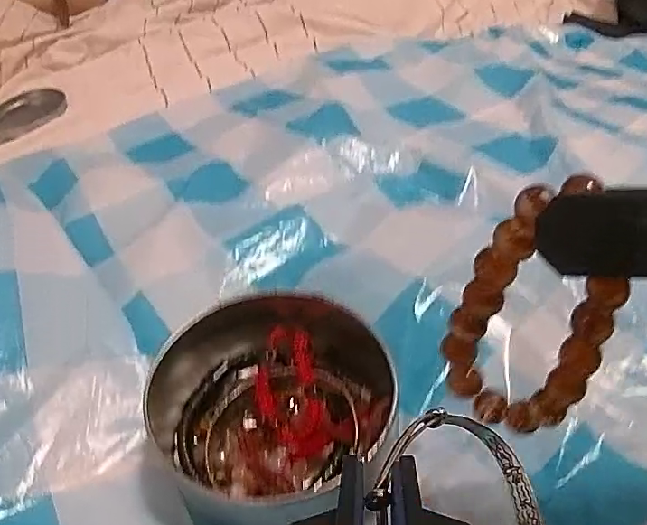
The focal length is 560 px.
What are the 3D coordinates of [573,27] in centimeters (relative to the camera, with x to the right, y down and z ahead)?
(39.8, -40.0, 79.6)

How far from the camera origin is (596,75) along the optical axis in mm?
624

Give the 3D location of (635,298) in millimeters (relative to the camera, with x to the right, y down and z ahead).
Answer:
(168, 16, 267)

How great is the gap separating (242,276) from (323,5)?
618mm

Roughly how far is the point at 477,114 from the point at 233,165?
0.228 meters

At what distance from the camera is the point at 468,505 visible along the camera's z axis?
0.202 meters

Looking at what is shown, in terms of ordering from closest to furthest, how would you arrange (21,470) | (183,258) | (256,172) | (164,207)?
1. (21,470)
2. (183,258)
3. (164,207)
4. (256,172)

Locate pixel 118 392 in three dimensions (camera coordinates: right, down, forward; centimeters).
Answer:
(-9.7, 5.9, 24.5)

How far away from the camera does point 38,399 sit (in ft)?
0.733

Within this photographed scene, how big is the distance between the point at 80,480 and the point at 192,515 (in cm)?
5.3

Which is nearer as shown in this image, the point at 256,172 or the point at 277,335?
the point at 277,335

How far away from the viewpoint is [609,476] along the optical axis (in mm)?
201

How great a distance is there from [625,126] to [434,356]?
1.101 feet

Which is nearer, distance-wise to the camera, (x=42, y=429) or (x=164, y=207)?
(x=42, y=429)

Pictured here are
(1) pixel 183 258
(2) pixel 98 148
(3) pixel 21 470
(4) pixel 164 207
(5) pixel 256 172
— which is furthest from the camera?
(2) pixel 98 148

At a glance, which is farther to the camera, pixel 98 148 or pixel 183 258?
pixel 98 148

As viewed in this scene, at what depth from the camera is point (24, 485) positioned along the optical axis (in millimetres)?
200

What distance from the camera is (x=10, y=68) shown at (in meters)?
0.705

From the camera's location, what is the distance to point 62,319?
0.253 m

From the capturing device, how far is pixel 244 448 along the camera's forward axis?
211mm

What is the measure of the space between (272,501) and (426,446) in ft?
0.274

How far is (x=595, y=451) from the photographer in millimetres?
215

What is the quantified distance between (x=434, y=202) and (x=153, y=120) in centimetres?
32.5
